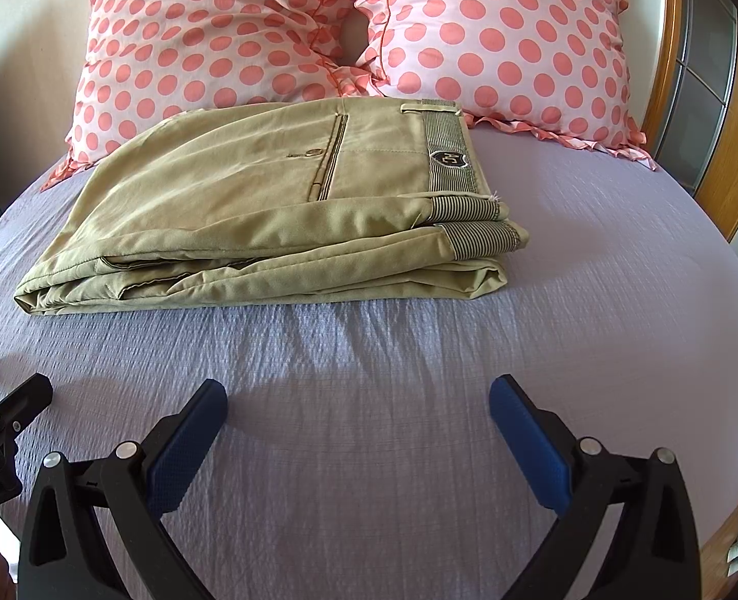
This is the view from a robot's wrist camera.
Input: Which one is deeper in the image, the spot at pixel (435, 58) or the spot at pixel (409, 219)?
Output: The spot at pixel (435, 58)
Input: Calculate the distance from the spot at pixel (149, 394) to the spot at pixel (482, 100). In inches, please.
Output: 15.3 inches
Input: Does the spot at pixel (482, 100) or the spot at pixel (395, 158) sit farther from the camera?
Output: The spot at pixel (482, 100)
